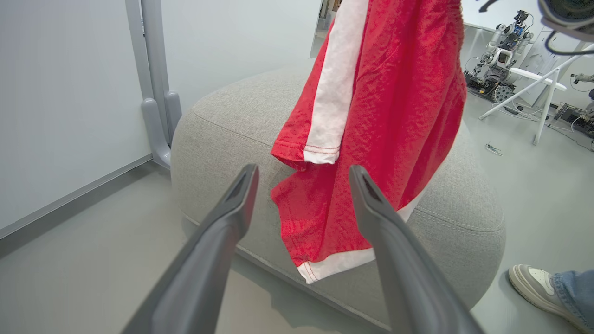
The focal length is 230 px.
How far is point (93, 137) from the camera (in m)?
0.48
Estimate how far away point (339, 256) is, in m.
0.26
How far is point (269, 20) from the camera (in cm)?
88.1
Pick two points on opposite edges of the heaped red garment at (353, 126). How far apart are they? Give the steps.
Actual size ≈ 15.6 cm
Edges: (299, 100), (438, 167)
Size in the image = √((438 − 299)² + (167 − 100)²) = 154 px
